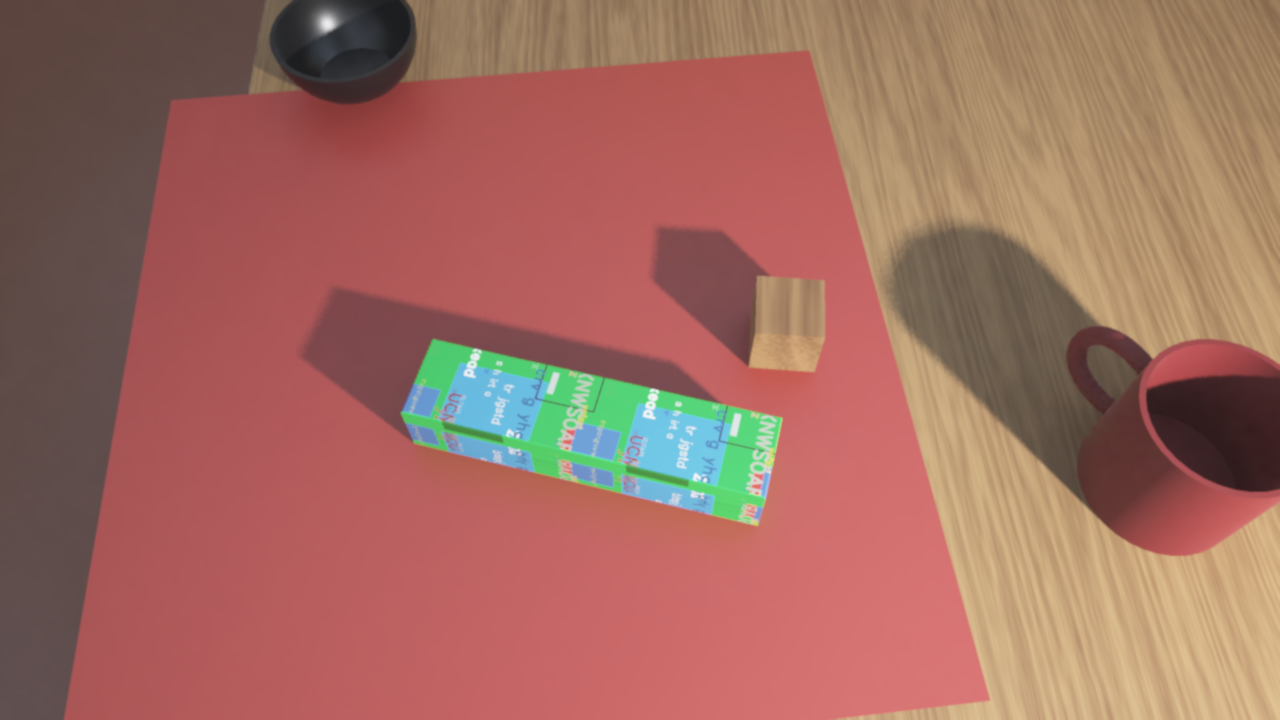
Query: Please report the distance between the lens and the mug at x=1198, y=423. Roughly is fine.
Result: 521 millimetres
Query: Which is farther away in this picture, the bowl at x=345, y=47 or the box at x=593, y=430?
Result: the bowl
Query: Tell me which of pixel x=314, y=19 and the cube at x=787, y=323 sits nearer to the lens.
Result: the cube at x=787, y=323
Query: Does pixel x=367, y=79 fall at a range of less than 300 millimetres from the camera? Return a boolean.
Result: false
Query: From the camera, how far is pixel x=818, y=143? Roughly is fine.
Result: 632 millimetres
